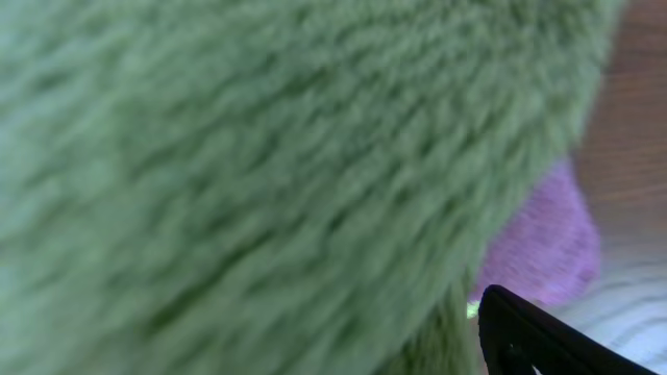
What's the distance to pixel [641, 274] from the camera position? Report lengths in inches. Close to 7.7 in.
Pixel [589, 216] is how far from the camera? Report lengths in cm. About 18.9 cm from the camera.
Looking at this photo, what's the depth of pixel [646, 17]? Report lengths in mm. Around 191 mm.
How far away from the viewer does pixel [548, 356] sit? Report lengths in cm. The depth is 6.6 cm.
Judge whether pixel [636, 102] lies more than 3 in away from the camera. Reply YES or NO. YES
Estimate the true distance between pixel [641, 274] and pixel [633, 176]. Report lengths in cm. Roughly 5.8 cm.
